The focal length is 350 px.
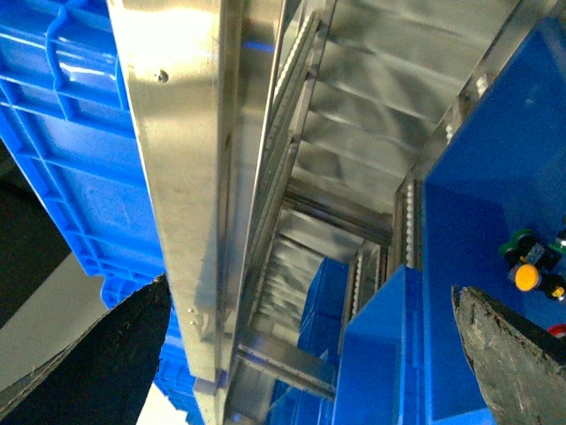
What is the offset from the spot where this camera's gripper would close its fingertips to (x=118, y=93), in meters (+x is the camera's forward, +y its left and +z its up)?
(0.129, 0.116, 0.103)

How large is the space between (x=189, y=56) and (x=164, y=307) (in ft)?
0.486

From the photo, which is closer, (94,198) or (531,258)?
(94,198)

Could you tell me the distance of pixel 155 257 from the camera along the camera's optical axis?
44.3cm

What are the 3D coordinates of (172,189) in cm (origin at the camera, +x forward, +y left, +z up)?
(28.5, 8.9, 2.2)

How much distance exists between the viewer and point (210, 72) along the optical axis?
197mm

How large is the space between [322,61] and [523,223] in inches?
32.54

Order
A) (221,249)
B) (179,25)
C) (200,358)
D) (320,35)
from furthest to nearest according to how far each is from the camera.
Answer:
1. (320,35)
2. (200,358)
3. (221,249)
4. (179,25)

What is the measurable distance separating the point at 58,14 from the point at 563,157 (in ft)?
2.233

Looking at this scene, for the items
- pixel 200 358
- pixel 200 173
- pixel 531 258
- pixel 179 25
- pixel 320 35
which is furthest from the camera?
pixel 320 35

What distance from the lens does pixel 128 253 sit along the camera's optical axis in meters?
0.467

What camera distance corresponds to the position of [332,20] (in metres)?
1.056

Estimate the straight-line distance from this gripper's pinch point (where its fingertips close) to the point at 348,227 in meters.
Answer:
1.269

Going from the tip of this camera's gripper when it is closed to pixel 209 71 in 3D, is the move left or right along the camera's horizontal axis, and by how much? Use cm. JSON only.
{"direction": "left", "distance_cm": 4.9}

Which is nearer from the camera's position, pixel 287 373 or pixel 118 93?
pixel 118 93

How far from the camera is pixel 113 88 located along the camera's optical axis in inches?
9.34

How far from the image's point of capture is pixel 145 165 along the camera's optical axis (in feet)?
0.885

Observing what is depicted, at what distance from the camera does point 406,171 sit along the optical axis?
1.366 m

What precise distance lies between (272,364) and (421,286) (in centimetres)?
51.2

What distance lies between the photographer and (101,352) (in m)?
0.070

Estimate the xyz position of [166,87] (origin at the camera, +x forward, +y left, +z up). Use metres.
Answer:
(0.210, 0.069, 0.077)

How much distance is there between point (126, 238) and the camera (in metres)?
0.433

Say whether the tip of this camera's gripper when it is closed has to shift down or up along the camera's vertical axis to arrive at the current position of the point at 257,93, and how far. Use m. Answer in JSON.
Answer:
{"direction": "up", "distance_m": 0.098}

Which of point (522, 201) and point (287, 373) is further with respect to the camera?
point (287, 373)

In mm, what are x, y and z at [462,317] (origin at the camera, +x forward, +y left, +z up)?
(96, -50, -28)

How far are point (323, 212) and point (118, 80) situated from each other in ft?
3.798

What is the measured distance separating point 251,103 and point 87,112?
0.449 ft
